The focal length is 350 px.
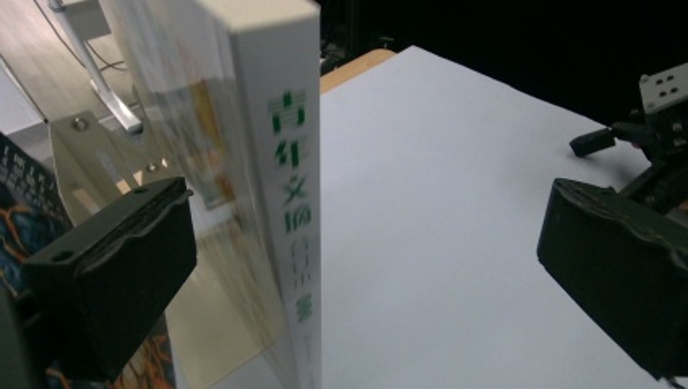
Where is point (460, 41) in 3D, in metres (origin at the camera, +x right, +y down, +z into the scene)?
(0.437, -0.574, 1.313)

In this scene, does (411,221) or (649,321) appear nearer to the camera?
(649,321)

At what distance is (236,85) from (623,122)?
45.4cm

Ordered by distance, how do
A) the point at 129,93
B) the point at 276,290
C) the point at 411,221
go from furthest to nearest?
the point at 129,93 → the point at 411,221 → the point at 276,290

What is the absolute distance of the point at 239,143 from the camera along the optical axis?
7.9 centimetres

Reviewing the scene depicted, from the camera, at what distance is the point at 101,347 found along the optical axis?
60mm

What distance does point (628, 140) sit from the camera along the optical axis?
0.369 metres

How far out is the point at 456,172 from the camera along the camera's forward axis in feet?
1.316

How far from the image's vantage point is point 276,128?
0.244 feet

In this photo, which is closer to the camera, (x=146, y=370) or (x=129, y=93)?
(x=146, y=370)

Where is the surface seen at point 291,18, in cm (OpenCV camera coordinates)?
(-0.9, -3.1, 6.1)

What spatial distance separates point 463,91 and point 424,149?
15.0 centimetres

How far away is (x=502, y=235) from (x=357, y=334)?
173mm

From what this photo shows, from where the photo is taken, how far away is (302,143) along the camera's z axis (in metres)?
0.081

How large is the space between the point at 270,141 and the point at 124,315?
0.142ft

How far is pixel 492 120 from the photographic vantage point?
0.466 meters

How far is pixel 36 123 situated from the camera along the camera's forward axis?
1.401 metres

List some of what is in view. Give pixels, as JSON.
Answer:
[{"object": "clear bookend", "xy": [98, 153]}]
